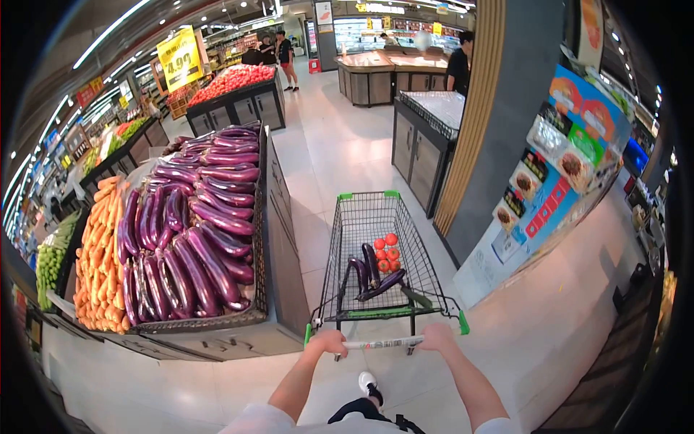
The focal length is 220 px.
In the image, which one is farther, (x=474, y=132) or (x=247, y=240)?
(x=474, y=132)

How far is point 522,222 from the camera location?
777 millimetres

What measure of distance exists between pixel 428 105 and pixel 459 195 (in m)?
0.891

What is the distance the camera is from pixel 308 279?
1.694 m

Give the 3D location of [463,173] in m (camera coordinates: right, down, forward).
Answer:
(0.780, -0.304, 1.265)

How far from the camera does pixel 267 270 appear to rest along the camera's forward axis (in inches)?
33.96

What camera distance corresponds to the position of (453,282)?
1592mm

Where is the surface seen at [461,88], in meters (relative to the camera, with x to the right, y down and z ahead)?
(1.226, -1.366, 1.754)

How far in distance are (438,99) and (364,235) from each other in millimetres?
1572

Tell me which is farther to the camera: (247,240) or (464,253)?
(464,253)

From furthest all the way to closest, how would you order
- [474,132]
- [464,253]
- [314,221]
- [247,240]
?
[314,221], [464,253], [474,132], [247,240]

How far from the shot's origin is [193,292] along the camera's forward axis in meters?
0.620

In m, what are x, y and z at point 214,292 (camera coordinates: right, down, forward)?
(-0.437, 0.242, 0.637)

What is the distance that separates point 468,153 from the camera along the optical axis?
1.153m

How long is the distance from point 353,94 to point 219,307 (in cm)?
353.6

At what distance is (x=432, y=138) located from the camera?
1501 mm

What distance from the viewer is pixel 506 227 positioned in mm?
886

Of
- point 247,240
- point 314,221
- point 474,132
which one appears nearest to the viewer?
point 247,240

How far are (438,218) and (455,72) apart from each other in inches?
64.10

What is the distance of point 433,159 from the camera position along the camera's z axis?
1.589 meters

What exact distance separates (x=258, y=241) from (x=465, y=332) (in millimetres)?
855

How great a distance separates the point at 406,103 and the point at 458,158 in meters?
0.758
